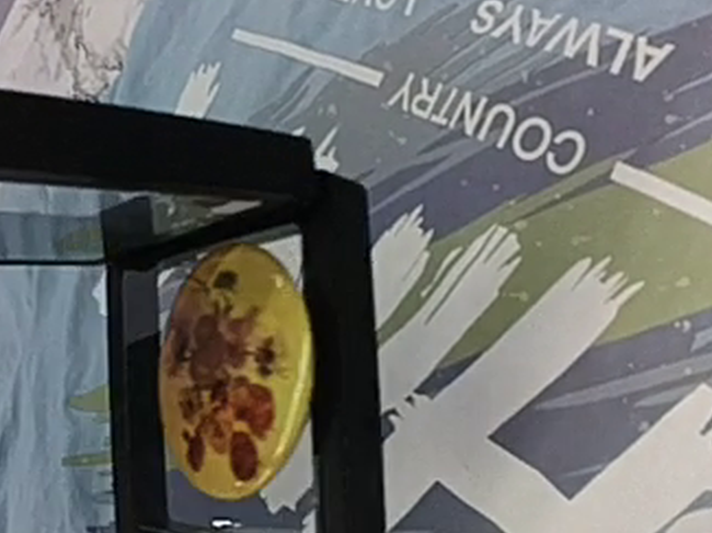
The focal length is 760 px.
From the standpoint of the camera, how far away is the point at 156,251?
143 mm

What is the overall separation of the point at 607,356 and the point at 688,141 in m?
0.055

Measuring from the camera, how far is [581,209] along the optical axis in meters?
0.186

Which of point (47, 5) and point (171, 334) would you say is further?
point (47, 5)

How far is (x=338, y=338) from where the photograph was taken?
0.116 metres

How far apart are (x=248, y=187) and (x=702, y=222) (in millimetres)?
112

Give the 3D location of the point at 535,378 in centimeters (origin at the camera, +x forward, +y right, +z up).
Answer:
(18.4, 4.5, -2.7)

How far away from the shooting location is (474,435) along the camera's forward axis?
191 millimetres

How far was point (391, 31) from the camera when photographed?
246mm

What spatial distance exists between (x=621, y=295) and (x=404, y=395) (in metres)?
0.067

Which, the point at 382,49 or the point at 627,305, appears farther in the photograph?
the point at 382,49

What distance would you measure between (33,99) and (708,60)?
157 millimetres

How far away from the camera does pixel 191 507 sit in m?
0.143

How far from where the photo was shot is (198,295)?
13.1 centimetres

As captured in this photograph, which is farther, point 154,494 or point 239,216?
point 154,494

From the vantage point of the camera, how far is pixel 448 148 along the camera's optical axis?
0.218 m

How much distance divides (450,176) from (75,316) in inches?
7.96

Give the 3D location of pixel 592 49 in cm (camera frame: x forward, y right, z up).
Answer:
(19.4, 6.5, 5.9)

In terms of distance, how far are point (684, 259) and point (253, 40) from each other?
198 mm

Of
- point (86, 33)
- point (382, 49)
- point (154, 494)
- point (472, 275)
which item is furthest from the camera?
point (86, 33)

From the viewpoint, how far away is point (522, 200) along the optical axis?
0.199 m

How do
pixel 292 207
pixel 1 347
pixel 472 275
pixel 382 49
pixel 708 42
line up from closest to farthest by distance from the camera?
pixel 292 207, pixel 708 42, pixel 472 275, pixel 382 49, pixel 1 347

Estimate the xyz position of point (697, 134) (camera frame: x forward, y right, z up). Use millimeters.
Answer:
(169, 83, 32)
